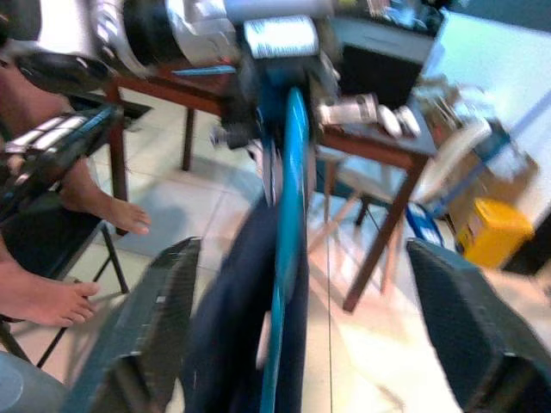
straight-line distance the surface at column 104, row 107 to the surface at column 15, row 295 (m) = 0.44
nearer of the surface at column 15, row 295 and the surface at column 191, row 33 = surface at column 191, row 33
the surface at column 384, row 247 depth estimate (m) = 1.07
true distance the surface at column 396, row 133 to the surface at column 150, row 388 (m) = 1.03
